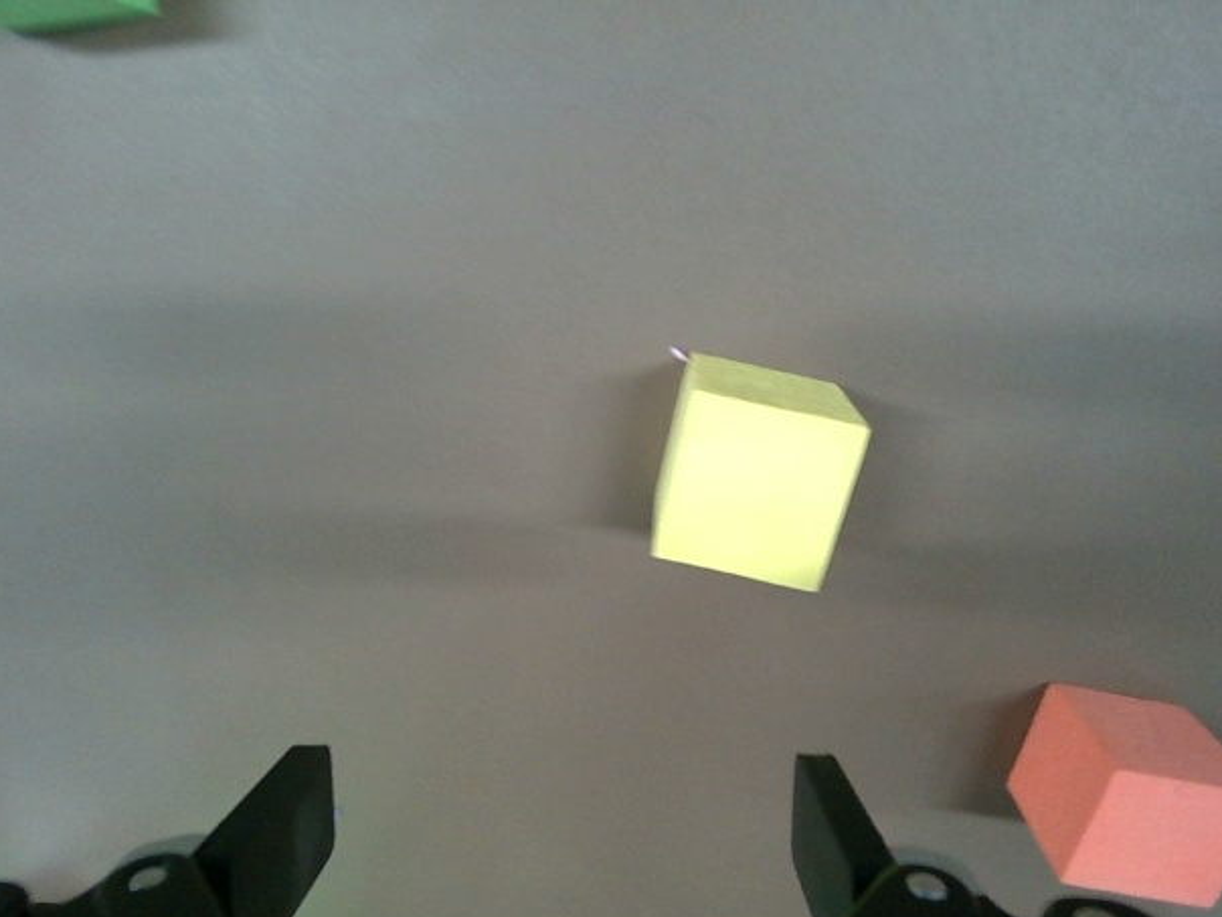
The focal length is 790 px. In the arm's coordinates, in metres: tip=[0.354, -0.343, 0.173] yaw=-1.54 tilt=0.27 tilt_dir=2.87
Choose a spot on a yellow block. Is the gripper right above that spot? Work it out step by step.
Yellow block: at (757, 470)
Going straight down, the gripper lands at: (622, 494)
Gap right in the image ≈ 0.050 m
Gap up in the image ≈ 0.031 m
Image right, in the arm's axes = (cos(yaw), sin(yaw)) = (cos(-1.54), sin(-1.54)) = (0.031, -1.000)
Image up, in the arm's axes = (-sin(yaw), cos(yaw)) = (1.000, 0.031)
Move = gap right × image right + gap up × image up = 0.050 × (0.031, -1.000) + 0.031 × (1.000, 0.031) = (0.033, -0.049) m
New position = tip + move = (0.354, -0.343) + (0.033, -0.049) = (0.387, -0.392) m
Distance to move = √(0.033² + (-0.049)²) = 0.059 m
Lined up (within 0.02 m)? 0.059 ≥ 0.02, so no
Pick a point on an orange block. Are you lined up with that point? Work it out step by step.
Orange block: at (1127, 794)
Going straight down, the gripper lands at: (622, 494)
Gap right in the image ≈ 0.198 m
Gap up in the image ≈ -0.101 m
Image right, in the arm's axes = (cos(yaw), sin(yaw)) = (cos(-1.54), sin(-1.54)) = (0.031, -1.000)
Image up, in the arm's axes = (-sin(yaw), cos(yaw)) = (1.000, 0.031)
Move = gap right × image right + gap up × image up = 0.198 × (0.031, -1.000) + (-0.101) × (1.000, 0.031) = (-0.095, -0.201) m
New position = tip + move = (0.354, -0.343) + (-0.095, -0.201) = (0.259, -0.544) m
Distance to move = √((-0.095)² + (-0.201)²) = 0.222 m
Lined up (within 0.02 m)? 0.222 ≥ 0.02, so no
